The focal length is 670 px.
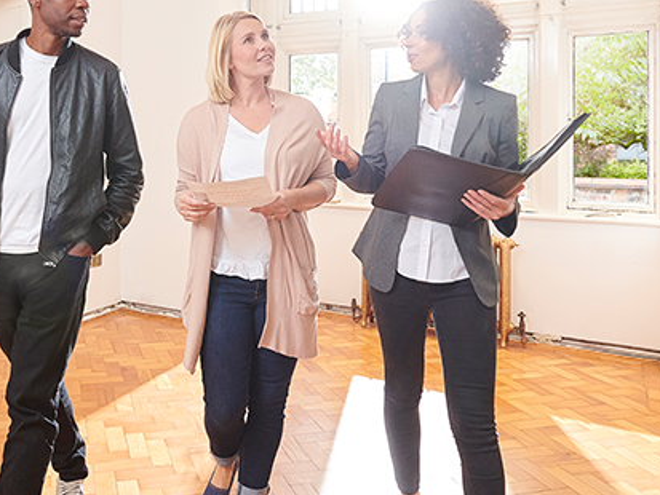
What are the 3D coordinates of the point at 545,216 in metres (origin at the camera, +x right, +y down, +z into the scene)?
(1.53, -0.26, 5.52)

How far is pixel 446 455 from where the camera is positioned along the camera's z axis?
3.25 m

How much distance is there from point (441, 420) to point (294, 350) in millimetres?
1838

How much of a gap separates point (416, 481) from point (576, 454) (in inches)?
47.4

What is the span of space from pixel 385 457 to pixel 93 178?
6.26ft

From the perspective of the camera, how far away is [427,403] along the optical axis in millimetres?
3910

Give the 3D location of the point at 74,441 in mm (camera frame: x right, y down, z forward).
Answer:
(-919, 697, 2321)

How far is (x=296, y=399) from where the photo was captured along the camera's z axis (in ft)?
12.4

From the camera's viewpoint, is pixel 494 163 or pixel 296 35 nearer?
pixel 494 163

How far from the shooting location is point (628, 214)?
5527mm

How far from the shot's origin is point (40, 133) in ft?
5.93

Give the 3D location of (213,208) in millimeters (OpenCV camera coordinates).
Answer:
(-362, -120, 2010)

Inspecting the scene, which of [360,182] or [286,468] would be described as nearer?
[360,182]

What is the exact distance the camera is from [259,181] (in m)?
1.78

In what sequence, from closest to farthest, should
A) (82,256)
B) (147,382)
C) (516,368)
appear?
(82,256)
(147,382)
(516,368)

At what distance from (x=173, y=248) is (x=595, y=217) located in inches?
125

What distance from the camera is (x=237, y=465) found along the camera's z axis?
2.40 metres

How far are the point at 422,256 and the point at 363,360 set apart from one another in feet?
9.10

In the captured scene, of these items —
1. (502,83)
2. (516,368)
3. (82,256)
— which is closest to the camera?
(82,256)

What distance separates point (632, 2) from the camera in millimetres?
5456

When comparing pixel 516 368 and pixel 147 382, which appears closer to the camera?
pixel 147 382

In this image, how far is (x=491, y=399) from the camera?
1.97 m

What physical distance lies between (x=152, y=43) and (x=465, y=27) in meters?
3.93
